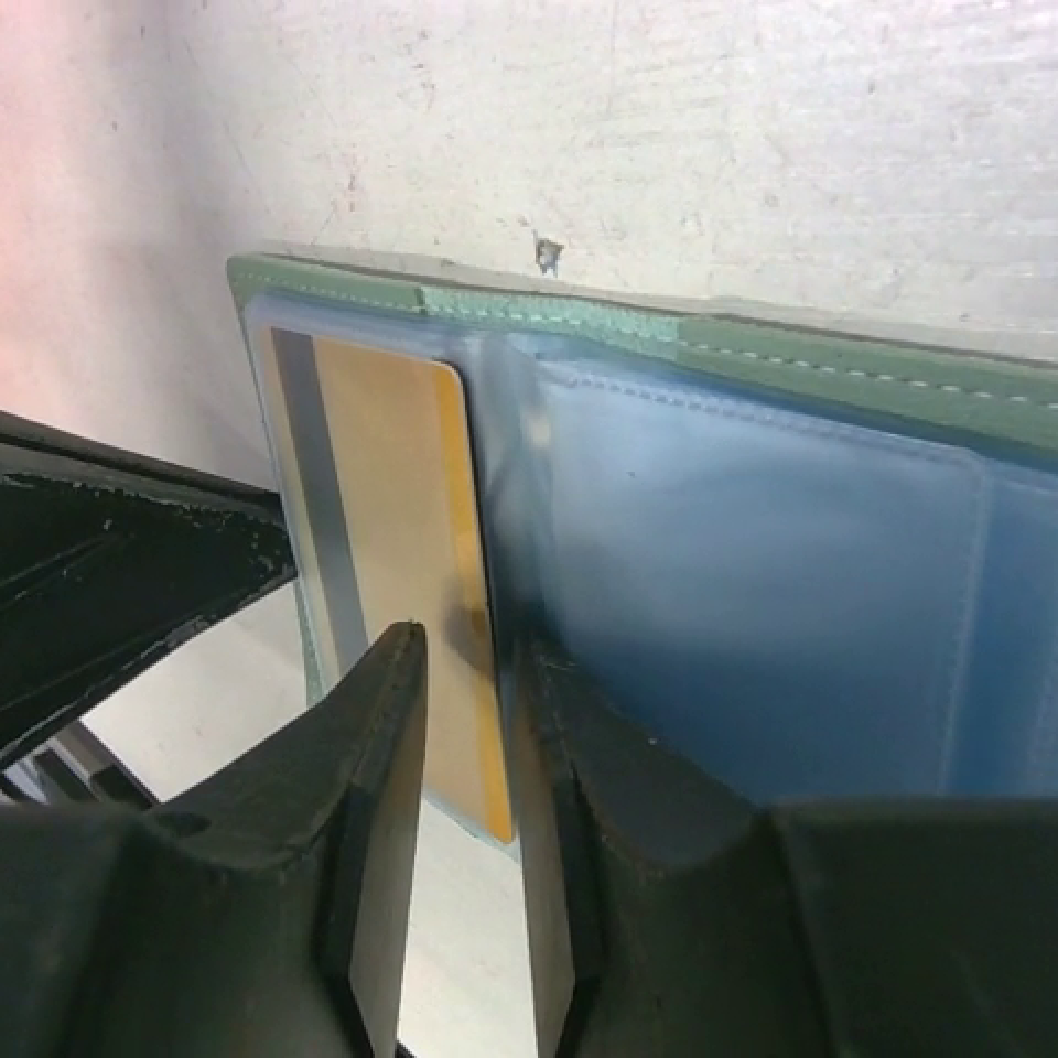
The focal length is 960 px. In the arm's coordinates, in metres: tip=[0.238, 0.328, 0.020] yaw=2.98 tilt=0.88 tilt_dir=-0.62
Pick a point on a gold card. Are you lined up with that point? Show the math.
Gold card: at (366, 406)
Going straight down, the gripper lands at: (479, 637)
Gap right in the picture: about -0.025 m
Gap up in the picture: about 0.031 m
Picture right, in the arm's axes = (cos(yaw), sin(yaw)) = (cos(2.98), sin(2.98)) = (-0.987, 0.161)
Picture up, in the arm's axes = (-sin(yaw), cos(yaw)) = (-0.161, -0.987)
Move = gap right * picture right + gap up * picture up = -0.025 * (-0.987, 0.161) + 0.031 * (-0.161, -0.987) = (0.020, -0.035) m
Goal = tip + move = (0.238, 0.328) + (0.020, -0.035) = (0.258, 0.293) m
Distance to move = sqrt(0.020^2 + (-0.035)^2) = 0.040 m
Lined up (within 0.02 m)? 0.040 >= 0.02, so no
